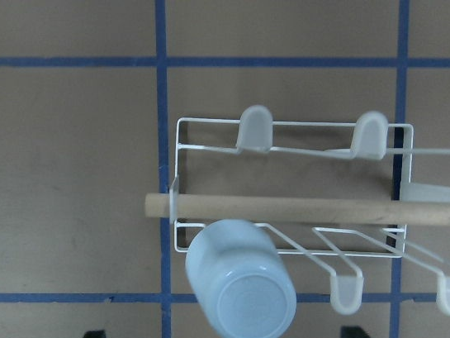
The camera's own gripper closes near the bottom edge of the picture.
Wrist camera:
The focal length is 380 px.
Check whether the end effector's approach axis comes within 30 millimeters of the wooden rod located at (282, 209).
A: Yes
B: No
B
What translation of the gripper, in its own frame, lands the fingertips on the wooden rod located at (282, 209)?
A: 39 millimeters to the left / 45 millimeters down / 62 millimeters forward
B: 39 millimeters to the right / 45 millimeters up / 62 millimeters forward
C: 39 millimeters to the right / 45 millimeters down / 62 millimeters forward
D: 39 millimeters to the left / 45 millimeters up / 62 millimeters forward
B
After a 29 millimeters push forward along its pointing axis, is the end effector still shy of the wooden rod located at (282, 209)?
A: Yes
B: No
A
